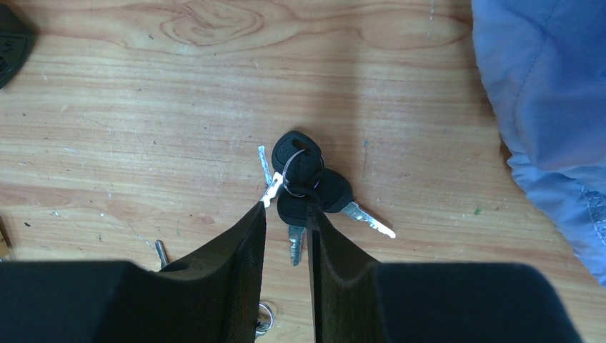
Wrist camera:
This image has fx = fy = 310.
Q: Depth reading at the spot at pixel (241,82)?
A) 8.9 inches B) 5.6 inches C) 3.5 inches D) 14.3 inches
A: B)
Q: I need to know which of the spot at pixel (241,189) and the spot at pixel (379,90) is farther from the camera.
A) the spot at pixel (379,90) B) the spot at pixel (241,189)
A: B)
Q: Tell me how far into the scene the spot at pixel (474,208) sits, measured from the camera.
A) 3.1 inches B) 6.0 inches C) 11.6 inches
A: B)
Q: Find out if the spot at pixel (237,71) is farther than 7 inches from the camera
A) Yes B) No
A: B)
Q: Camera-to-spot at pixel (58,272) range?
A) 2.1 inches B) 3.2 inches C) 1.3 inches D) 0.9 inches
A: C)
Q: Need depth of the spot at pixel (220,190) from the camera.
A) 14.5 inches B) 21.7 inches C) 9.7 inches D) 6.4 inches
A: D)
